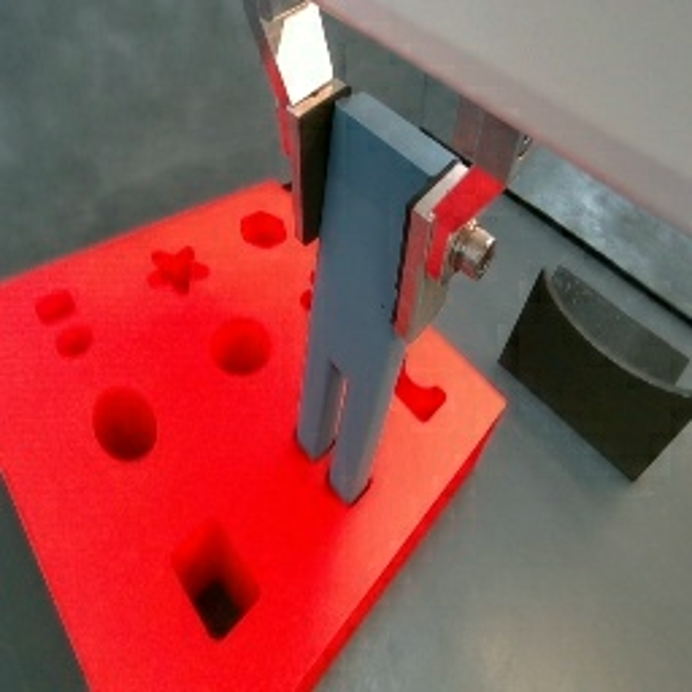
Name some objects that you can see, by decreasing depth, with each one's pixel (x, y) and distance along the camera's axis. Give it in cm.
- black curved block: [604, 374]; 30.2 cm
- red shape sorting board: [177, 523]; 18.1 cm

